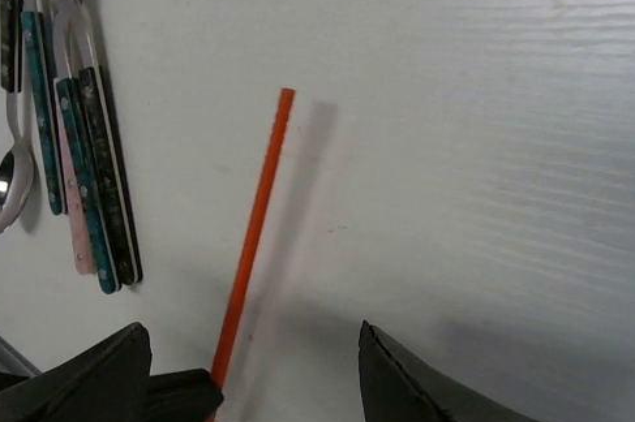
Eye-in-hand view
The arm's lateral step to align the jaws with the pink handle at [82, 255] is 11.3 cm left.
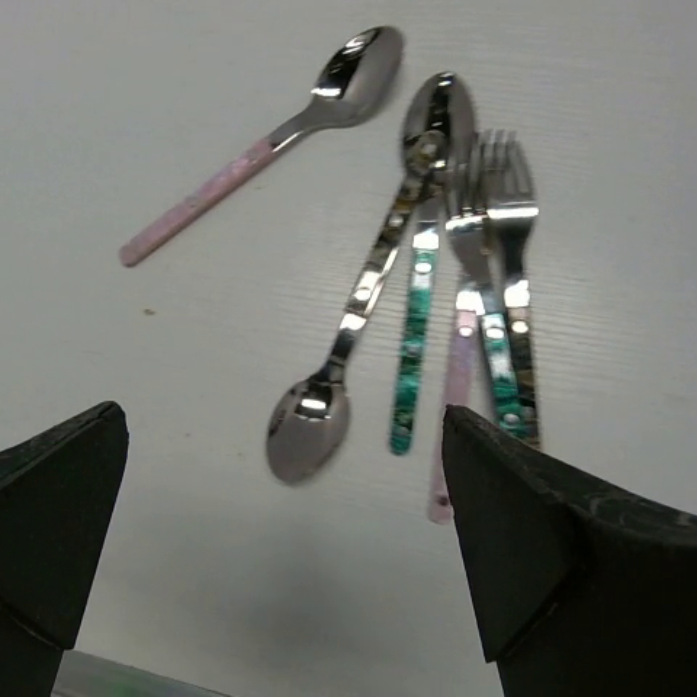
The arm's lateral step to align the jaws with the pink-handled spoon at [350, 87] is 3.1 cm right.
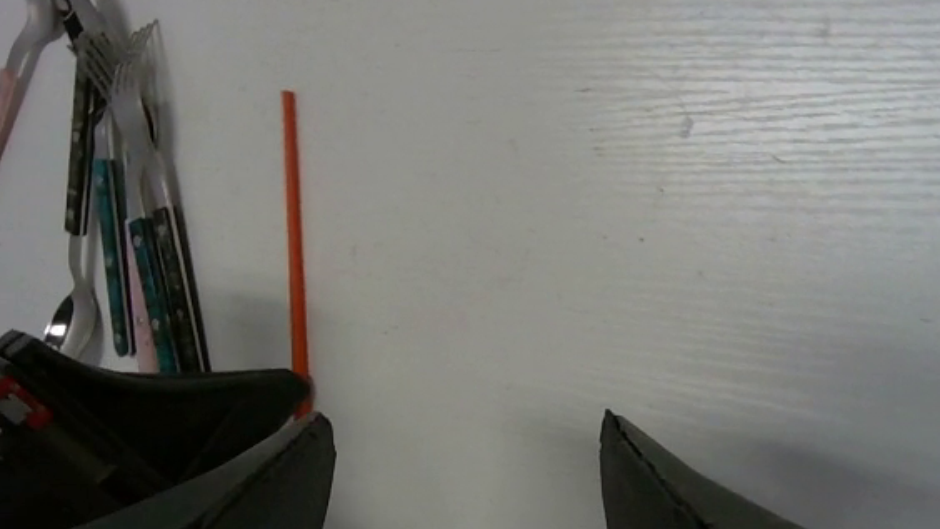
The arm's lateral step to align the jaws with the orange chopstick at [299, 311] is 9.0 cm left.
